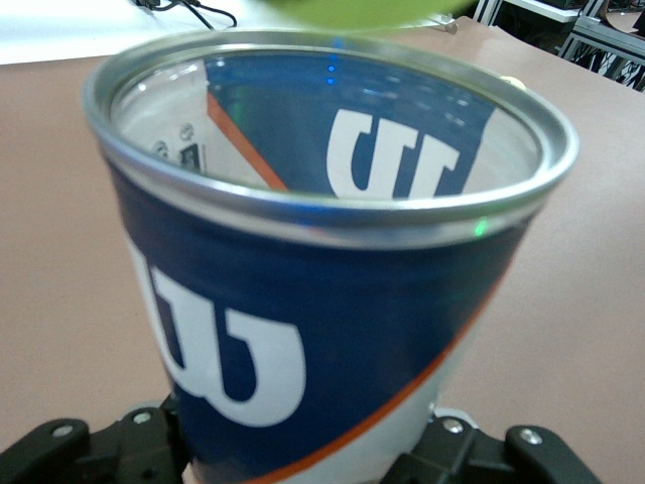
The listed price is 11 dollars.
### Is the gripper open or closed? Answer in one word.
Open

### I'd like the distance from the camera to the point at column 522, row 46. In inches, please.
35.4 in

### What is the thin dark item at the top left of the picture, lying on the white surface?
A black cable

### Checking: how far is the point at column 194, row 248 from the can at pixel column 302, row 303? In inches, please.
0.8 in

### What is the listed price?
11 dollars

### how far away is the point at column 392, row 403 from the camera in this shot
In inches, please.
3.2 in

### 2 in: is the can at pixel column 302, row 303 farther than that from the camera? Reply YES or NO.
YES

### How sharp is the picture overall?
Slightly soft and grainy

